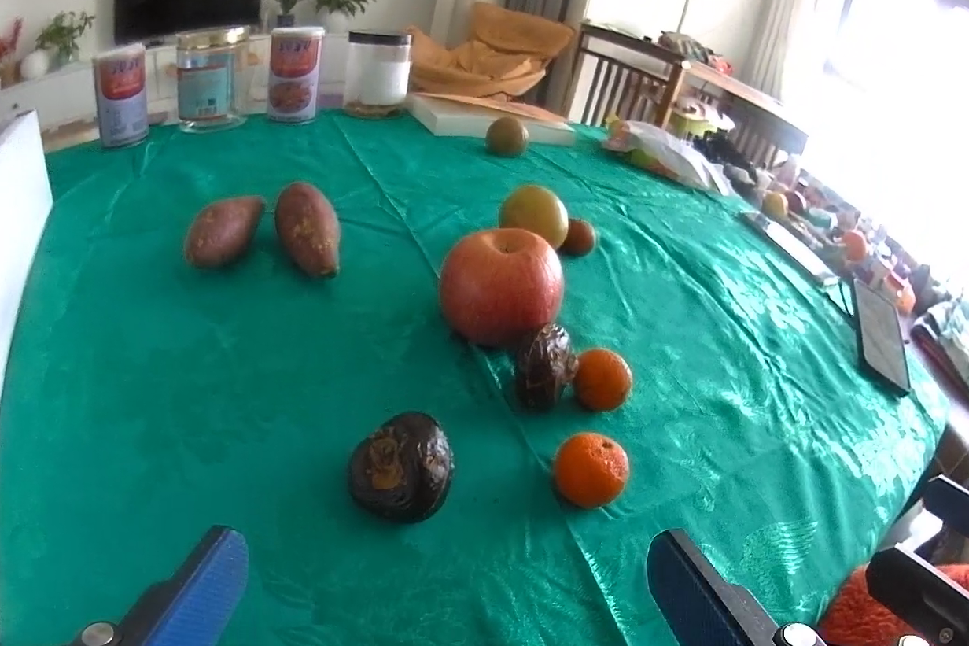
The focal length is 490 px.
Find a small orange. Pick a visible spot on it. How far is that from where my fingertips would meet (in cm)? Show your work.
Where the fingertips would meet: pixel (443, 519), depth ≈ 13.1 cm
Small orange: pixel (592, 466), depth ≈ 19.0 cm
Forward = object depth - fingertip depth = 19.0 - 13.1 = 5.9 cm
Right of the fingertips ≈ 6.1 cm
Down from the fingertips ≈ -0.5 cm
Distance = sqrt(forward^2 + right^2 + down^2) = sqrt(5.9^2 + 6.1^2 + (-0.5)^2) = 8.5 cm
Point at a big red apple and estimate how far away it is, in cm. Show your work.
Pixel: (500, 285)
Edges: (439, 287), (563, 287)
Size in the image = 563 - 439 = 124 px
Actual size ≈ 6.4 cm
Depth = focal length * actual size / size in the image = 490 * 6.4 / 124 = 25.3 cm
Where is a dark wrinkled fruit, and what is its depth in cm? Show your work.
Pixel: (400, 470)
Edges: (362, 507), (446, 437)
Size in the image = sqrt((446 - 362)^2 + (507 - 437)^2) = 109 px
Actual size ≈ 4.1 cm
Depth = focal length * actual size / size in the image = 490 * 4.1 / 109 = 18.4 cm
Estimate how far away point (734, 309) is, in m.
0.357
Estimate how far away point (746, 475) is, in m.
0.231
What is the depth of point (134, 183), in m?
0.354
